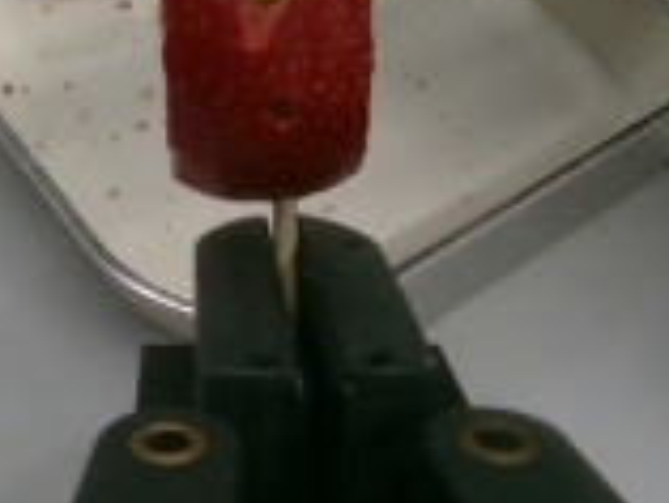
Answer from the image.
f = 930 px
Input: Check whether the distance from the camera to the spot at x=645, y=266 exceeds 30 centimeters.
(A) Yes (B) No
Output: B
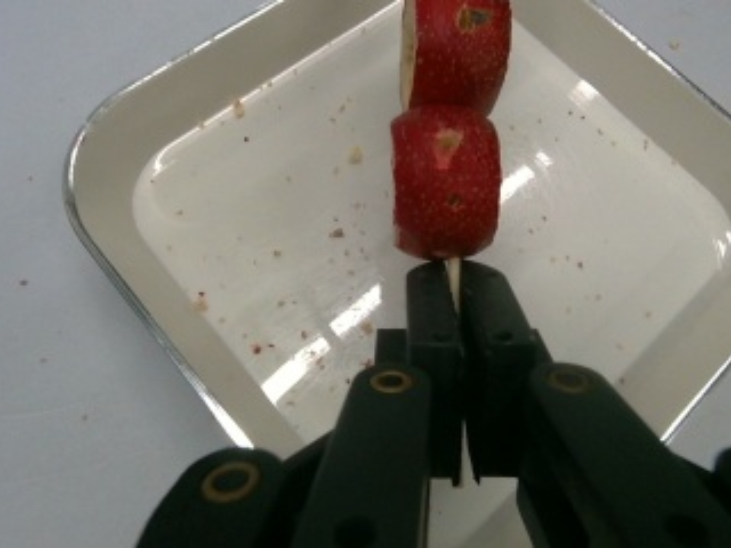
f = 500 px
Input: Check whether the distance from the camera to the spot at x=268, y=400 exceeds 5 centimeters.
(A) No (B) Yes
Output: B
